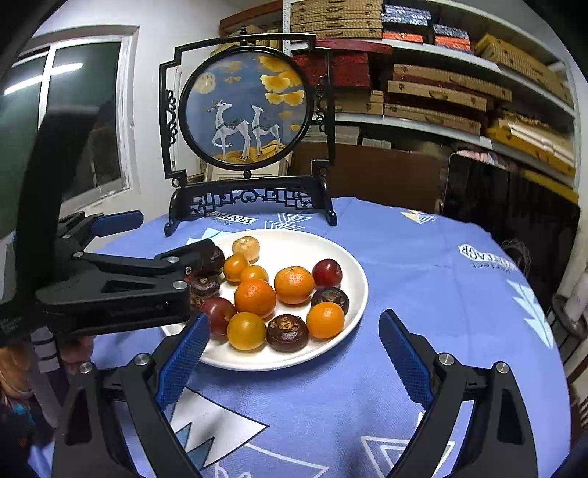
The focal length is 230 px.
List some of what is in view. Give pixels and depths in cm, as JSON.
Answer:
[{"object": "plate", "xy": [355, 265], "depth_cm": 28.3}]

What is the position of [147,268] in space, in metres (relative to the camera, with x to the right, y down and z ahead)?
(-0.075, 0.009, 0.097)

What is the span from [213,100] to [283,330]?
48.2 cm

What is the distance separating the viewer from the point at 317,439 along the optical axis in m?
0.129

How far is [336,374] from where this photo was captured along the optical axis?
0.184m

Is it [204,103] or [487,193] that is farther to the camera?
[487,193]

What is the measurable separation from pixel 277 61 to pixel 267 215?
1.214 ft

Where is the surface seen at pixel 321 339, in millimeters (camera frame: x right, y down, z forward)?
(25, 85, 203)

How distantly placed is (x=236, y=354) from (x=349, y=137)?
1.197m

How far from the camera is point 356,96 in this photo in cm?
93.1

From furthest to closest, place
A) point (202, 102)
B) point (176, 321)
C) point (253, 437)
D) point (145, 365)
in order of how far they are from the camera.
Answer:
1. point (202, 102)
2. point (253, 437)
3. point (176, 321)
4. point (145, 365)

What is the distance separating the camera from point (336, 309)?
0.656 ft

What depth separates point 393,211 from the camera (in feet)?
1.846

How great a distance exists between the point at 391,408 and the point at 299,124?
1.687 feet

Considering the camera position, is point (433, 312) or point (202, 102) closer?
point (433, 312)

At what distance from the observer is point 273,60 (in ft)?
1.193

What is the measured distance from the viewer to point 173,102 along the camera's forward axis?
379mm

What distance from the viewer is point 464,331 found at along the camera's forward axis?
0.668 ft
